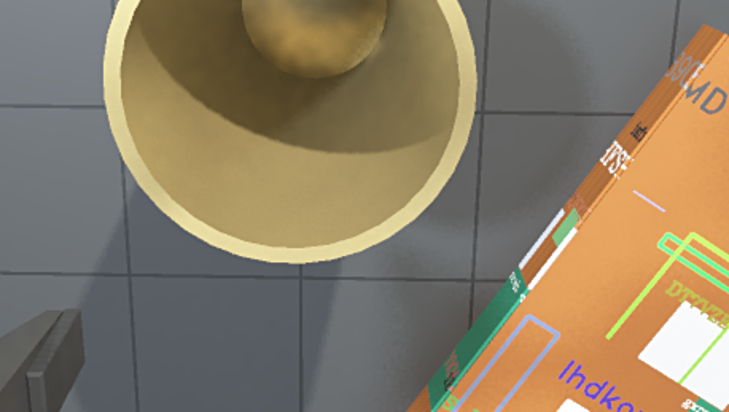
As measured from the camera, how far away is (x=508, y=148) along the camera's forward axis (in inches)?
11.70

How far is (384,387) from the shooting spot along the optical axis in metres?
0.322

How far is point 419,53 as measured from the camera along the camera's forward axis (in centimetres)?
22.2

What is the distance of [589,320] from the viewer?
0.295m

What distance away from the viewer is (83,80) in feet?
0.950

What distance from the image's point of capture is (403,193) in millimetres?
190

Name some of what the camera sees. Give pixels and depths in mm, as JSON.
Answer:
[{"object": "book", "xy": [635, 349], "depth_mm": 298}, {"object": "cup", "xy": [290, 78], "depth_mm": 282}]

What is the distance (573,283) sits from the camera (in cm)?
29.1

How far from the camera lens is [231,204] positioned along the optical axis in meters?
0.198
